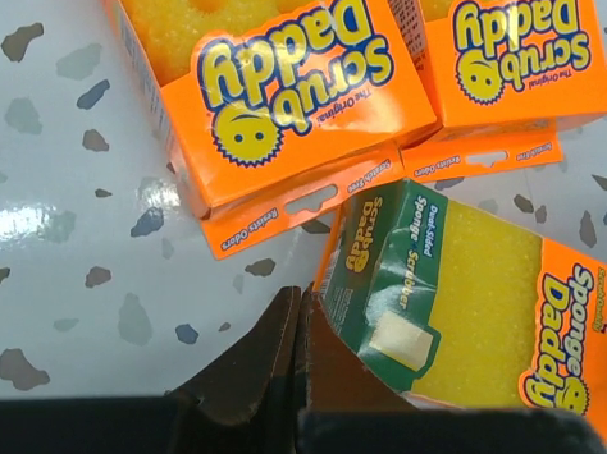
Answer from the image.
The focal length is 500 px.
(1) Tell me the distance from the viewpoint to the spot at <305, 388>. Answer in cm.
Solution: 7.8cm
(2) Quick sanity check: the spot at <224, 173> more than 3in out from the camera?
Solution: yep
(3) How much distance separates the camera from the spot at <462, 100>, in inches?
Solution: 8.3in
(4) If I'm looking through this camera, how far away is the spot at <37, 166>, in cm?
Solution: 20.1cm
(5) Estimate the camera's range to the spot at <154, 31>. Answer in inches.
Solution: 7.0in
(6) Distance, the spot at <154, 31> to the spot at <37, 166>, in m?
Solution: 0.073m
